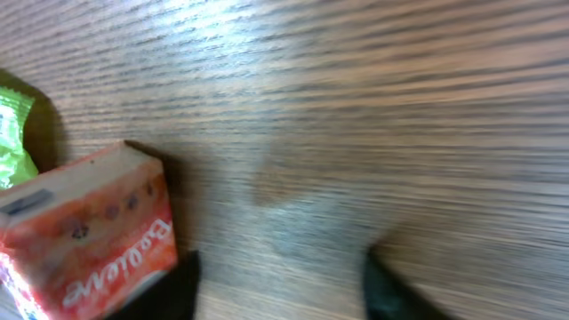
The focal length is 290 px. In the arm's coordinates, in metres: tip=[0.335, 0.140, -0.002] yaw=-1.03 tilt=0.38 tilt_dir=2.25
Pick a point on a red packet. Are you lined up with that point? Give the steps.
Red packet: pixel (87, 245)
Spot straight below the gripper: (293, 240)
Gap right in the image: about -0.055 m
Gap up in the image: about 0.010 m
Image right, in the arm's axes = (cos(yaw), sin(yaw)) = (cos(-1.03), sin(-1.03)) = (0.515, -0.857)
Image up, in the arm's axes = (-sin(yaw), cos(yaw)) = (0.857, 0.515)
Move = gap right * image right + gap up * image up = -0.055 * (0.515, -0.857) + 0.010 * (0.857, 0.515) = (-0.020, 0.052) m
Goal = tip + move = (0.335, 0.140) + (-0.020, 0.052) = (0.315, 0.192) m
Distance to move = sqrt((-0.020)^2 + 0.052^2) = 0.056 m
Lined up (within 0.02 m)? 0.056 >= 0.02, so no
